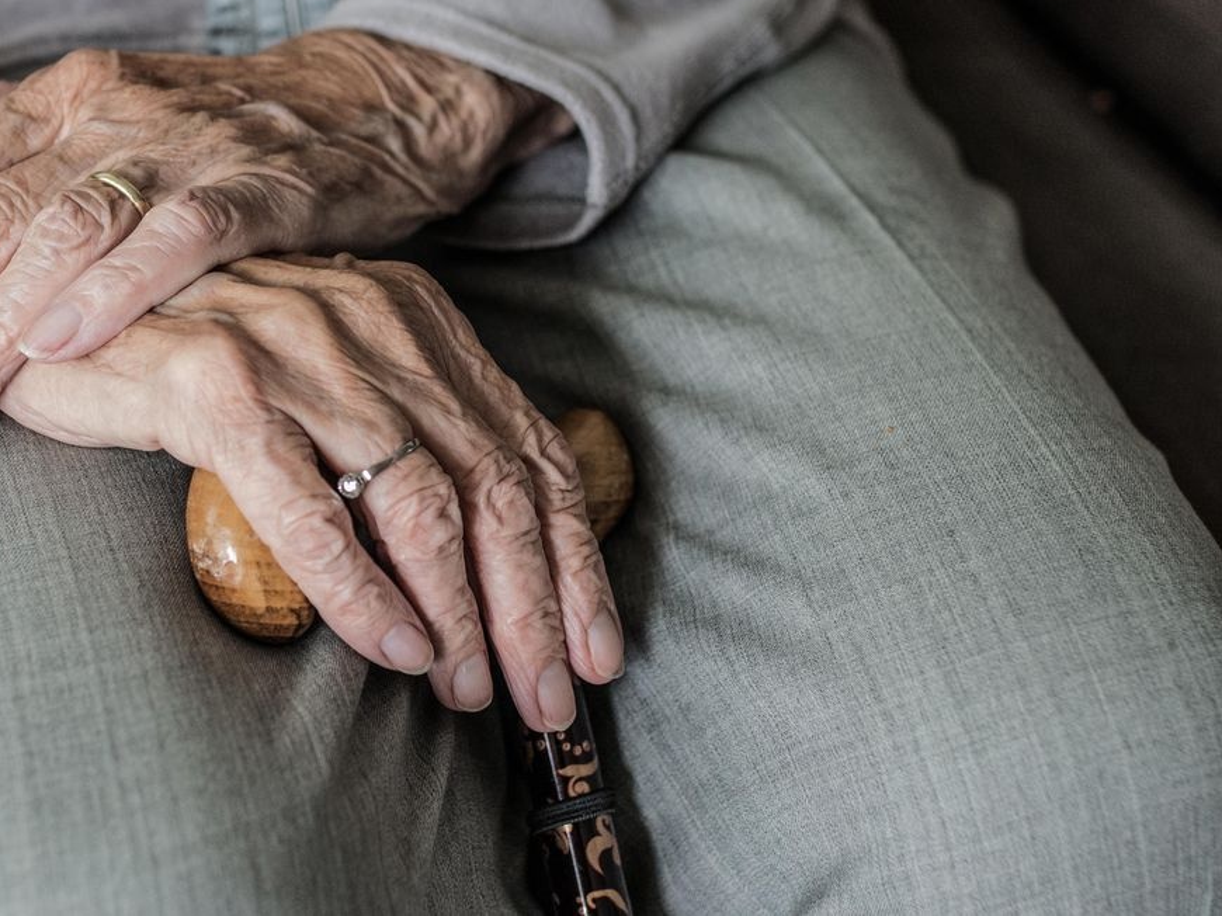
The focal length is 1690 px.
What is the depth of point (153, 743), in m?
0.383
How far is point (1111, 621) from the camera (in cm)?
42.0
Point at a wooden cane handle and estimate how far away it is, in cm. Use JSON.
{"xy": [281, 599], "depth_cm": 41.1}
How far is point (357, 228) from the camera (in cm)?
49.9
